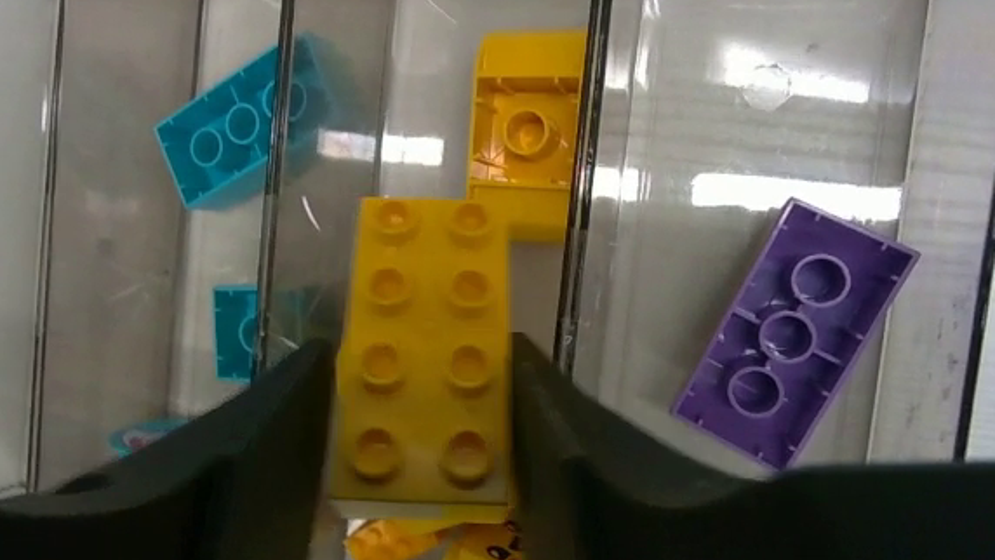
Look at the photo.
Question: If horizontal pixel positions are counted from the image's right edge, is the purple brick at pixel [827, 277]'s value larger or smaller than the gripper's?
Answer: smaller

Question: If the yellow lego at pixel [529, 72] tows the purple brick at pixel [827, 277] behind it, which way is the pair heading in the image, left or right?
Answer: left

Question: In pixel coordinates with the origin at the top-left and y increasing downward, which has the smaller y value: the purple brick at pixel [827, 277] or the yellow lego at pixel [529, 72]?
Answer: the yellow lego

